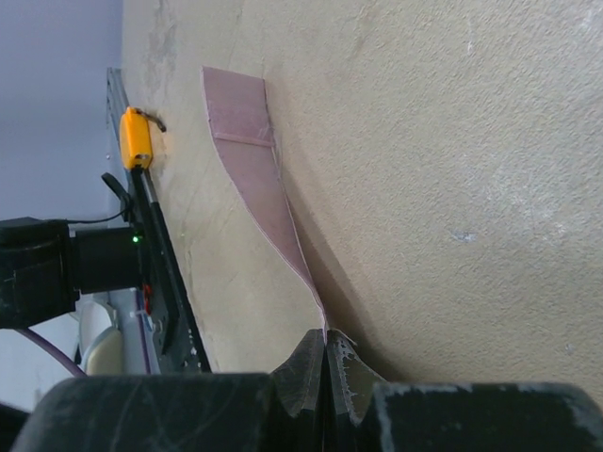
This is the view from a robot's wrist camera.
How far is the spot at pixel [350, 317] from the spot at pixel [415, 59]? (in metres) 0.087
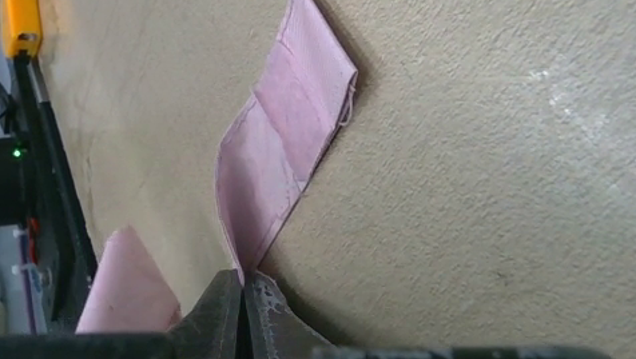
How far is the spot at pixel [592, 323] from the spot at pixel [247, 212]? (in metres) 0.092
